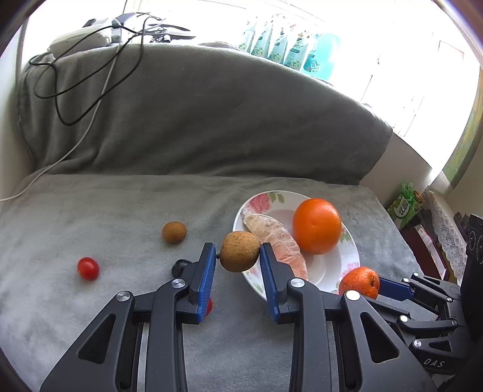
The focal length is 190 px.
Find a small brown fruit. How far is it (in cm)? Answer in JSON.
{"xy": [239, 255], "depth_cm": 11.4}
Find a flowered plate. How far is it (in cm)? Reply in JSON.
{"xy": [350, 256], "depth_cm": 21.4}
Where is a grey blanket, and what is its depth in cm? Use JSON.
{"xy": [121, 217], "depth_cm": 19.7}
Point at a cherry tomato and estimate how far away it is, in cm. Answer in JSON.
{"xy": [88, 268], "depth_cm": 13.1}
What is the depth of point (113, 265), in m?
0.157
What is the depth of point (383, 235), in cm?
30.6
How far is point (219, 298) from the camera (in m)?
0.168
